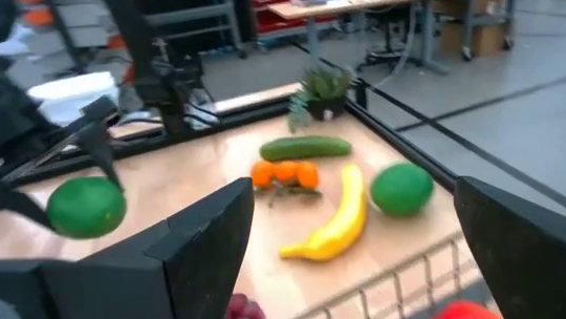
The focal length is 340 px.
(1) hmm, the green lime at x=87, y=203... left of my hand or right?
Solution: Left
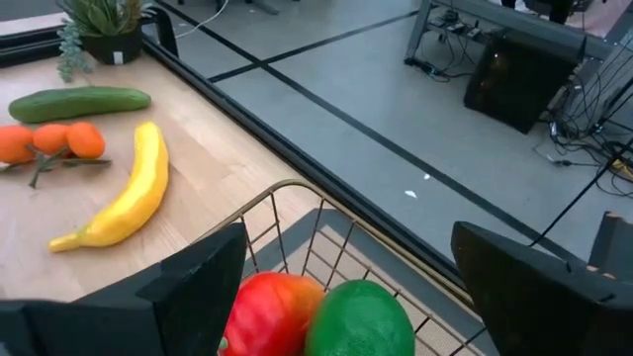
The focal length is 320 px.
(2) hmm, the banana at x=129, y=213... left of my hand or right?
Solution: Left
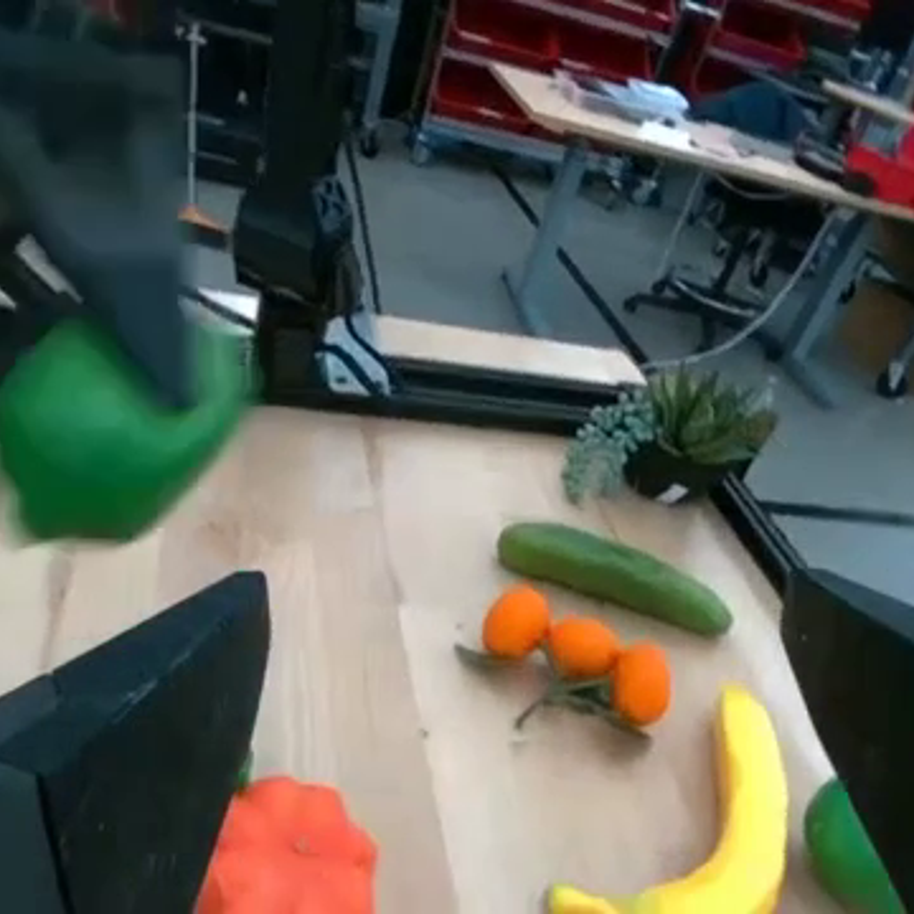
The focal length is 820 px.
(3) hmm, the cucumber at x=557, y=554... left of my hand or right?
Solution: Right
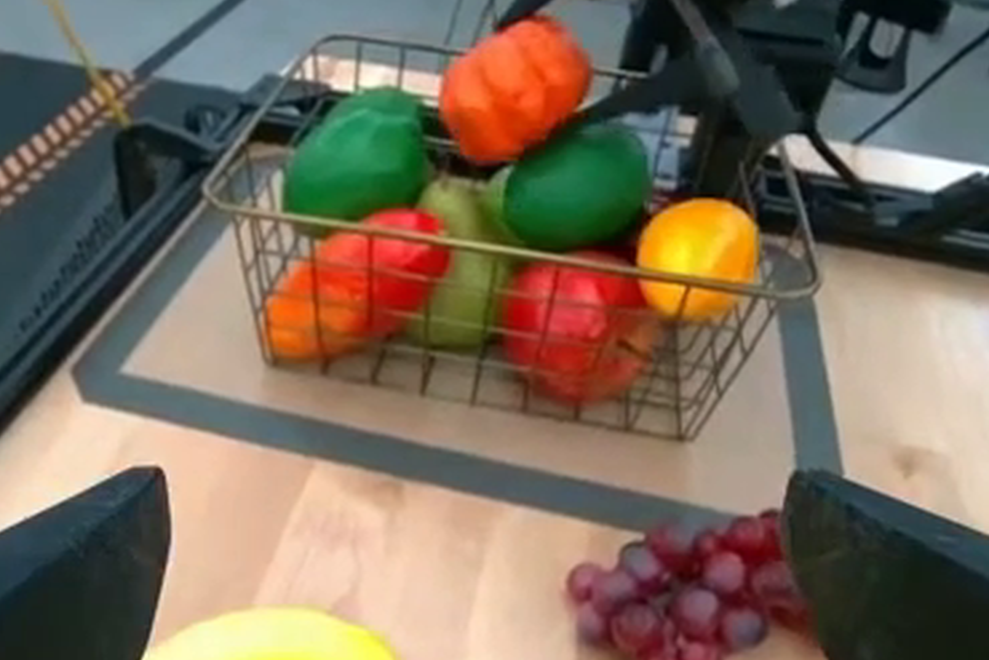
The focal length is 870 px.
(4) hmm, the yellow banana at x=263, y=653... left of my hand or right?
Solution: Left
